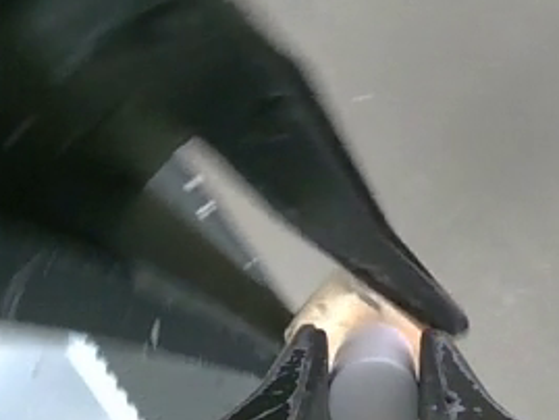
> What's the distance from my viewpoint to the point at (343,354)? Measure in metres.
About 0.137 m.
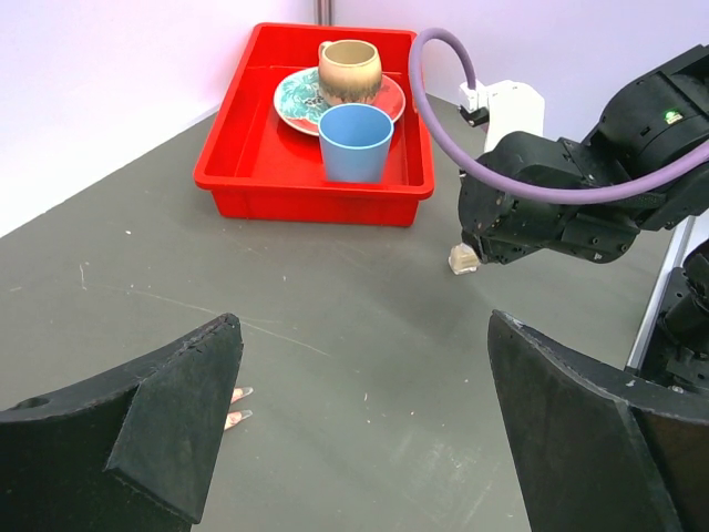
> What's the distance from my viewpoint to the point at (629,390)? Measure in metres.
About 0.084 m.
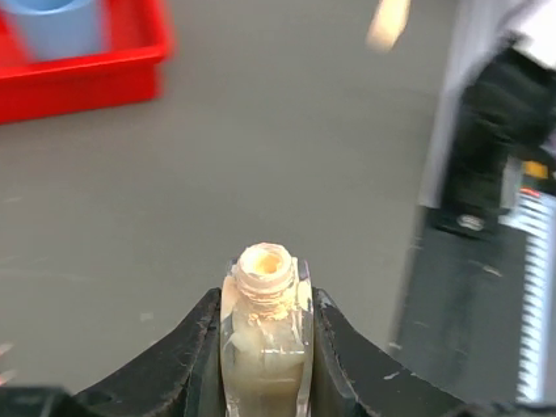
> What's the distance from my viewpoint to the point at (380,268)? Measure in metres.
About 0.481 m.
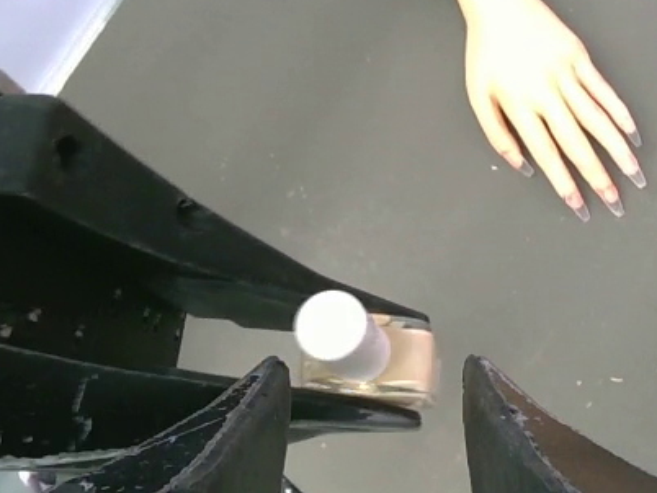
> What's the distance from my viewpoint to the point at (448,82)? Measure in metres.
About 0.507 m.
